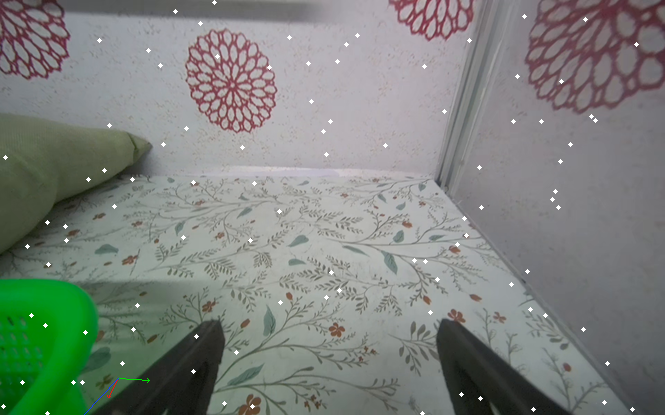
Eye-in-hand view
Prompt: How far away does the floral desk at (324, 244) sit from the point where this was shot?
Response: 33.7 centimetres

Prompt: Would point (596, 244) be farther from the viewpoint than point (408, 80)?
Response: No

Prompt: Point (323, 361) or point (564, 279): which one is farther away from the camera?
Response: Point (564, 279)

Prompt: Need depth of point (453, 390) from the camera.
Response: 8.4 centimetres

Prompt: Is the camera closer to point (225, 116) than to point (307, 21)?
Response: No

